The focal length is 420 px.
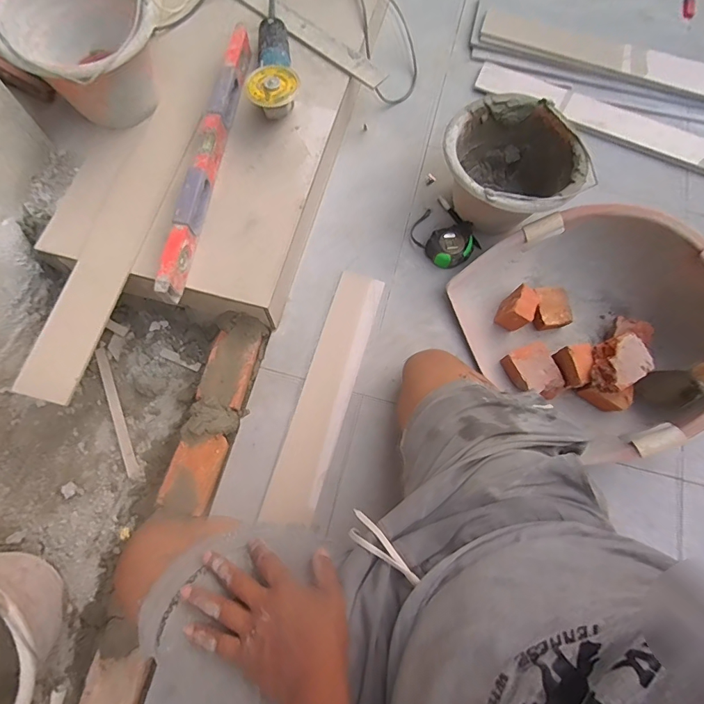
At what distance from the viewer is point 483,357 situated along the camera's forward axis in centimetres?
78.6

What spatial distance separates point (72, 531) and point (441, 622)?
701 mm

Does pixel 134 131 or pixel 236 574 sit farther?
pixel 134 131

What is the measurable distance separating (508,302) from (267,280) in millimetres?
446

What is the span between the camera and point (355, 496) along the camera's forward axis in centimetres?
69.9

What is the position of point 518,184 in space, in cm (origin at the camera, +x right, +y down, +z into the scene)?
(35.0, -35.1, 87.1)

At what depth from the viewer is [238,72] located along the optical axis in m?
0.798

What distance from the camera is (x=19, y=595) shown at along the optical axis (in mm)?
579

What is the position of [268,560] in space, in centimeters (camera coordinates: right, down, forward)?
(-8.6, 21.4, 42.7)

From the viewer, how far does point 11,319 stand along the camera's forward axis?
774 millimetres

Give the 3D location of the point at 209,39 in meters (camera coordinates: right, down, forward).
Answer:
(-0.319, -0.699, 0.927)

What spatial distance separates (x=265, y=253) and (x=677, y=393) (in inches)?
29.89

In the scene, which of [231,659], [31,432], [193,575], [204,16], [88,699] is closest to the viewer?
[231,659]

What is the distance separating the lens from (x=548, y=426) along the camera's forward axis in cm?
53.4

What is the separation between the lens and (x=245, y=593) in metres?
0.403

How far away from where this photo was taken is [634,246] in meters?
0.753

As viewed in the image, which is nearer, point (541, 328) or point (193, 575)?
point (193, 575)

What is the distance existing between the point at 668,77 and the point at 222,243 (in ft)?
3.892

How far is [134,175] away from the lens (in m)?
0.760

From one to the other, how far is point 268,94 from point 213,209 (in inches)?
8.83

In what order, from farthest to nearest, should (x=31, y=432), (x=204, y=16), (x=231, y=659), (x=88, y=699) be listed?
(x=204, y=16) → (x=31, y=432) → (x=88, y=699) → (x=231, y=659)

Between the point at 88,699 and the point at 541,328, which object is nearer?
the point at 88,699

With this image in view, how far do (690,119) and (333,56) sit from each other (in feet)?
2.861
